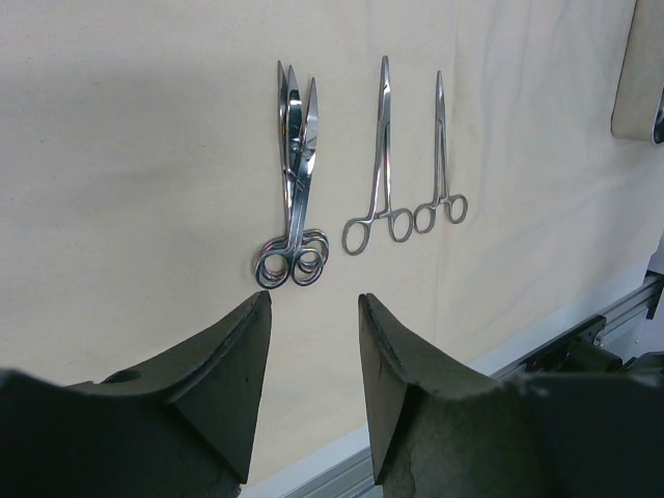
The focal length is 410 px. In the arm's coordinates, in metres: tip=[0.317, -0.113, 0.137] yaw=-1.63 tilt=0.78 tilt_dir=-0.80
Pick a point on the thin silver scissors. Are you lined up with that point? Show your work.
Thin silver scissors: at (298, 137)
Where the gripper would land if lowered straight down: (212, 225)
Gap right in the picture ~ 0.056 m
Gap up in the picture ~ 0.049 m
Picture right, in the arm's axes = (cos(yaw), sin(yaw)) = (cos(-1.63), sin(-1.63)) = (-0.059, -0.998)
Picture up, in the arm's axes = (-sin(yaw), cos(yaw)) = (0.998, -0.059)
Move = gap right * picture right + gap up * picture up = 0.056 * (-0.059, -0.998) + 0.049 * (0.998, -0.059) = (0.046, -0.059) m
Target = tip + move = (0.317, -0.113) + (0.046, -0.059) = (0.363, -0.172) m
Length of the move = sqrt(0.046**2 + (-0.059)**2) = 0.075 m
Lined up (within 0.02 m)? 0.075 >= 0.02, so no
